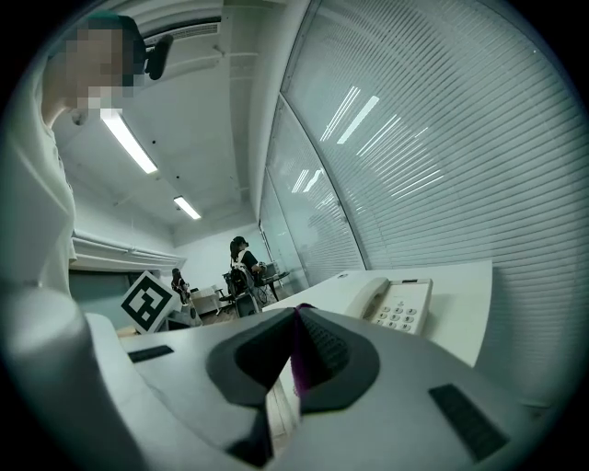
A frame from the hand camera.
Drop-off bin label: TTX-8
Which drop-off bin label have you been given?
TTX-8
Depth estimate for the white telephone near (x=397, y=306), please. I need it in m.
Roughly 0.24 metres from the viewpoint.
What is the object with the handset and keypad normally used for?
It is used for making and receiving phone calls.
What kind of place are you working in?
An office-like room
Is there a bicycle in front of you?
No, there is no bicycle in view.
